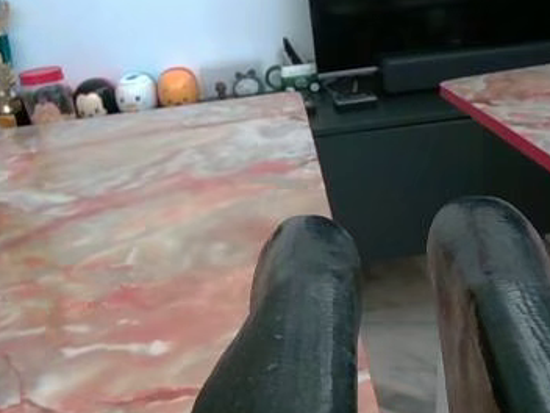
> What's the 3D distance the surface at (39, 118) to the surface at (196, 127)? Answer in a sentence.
The actual distance between the surface at (39, 118) and the surface at (196, 127) is close to 0.738m.
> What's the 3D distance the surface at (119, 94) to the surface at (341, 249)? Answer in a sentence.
The actual distance between the surface at (119, 94) and the surface at (341, 249) is close to 1.526m.
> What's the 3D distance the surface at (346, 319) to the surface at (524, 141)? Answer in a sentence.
The actual distance between the surface at (346, 319) and the surface at (524, 141) is close to 0.624m.
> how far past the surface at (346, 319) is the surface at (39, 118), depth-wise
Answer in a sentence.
The range offset of the surface at (39, 118) beyond the surface at (346, 319) is 1.395m.
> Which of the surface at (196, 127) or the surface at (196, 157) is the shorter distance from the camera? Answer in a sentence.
Between the surface at (196, 127) and the surface at (196, 157), the one that comes first in depth is the surface at (196, 157).
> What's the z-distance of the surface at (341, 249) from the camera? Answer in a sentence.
The camera is separated from the surface at (341, 249) by 0.092m.
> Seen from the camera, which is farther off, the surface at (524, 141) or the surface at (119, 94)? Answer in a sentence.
Given the surface at (524, 141) and the surface at (119, 94), the farther one from the lens is the surface at (119, 94).
